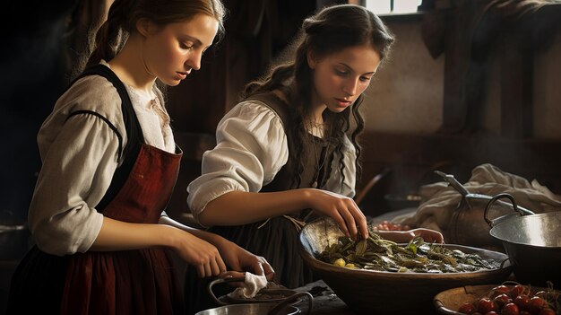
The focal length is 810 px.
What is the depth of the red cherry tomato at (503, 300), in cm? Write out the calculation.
Edges: (495, 304), (508, 296)
Actual size ≈ 3.6 cm
Size in pixels = sqrt((508 - 495)^2 + (304 - 296)^2) = 15 px
Depth = focal length * actual size / size in pixels = 810 * 3.6 / 15 = 194.4 cm
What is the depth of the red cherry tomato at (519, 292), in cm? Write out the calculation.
Edges: (509, 294), (526, 288)
Actual size ≈ 4.3 cm
Size in pixels = sqrt((526 - 509)^2 + (294 - 288)^2) = 18 px
Depth = focal length * actual size / size in pixels = 810 * 4.3 / 18 = 193.5 cm
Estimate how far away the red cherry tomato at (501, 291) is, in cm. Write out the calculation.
Edges: (490, 293), (509, 289)
Actual size ≈ 4.5 cm
Size in pixels = sqrt((509 - 490)^2 + (293 - 289)^2) = 19 px
Depth = focal length * actual size / size in pixels = 810 * 4.5 / 19 = 191.8 cm
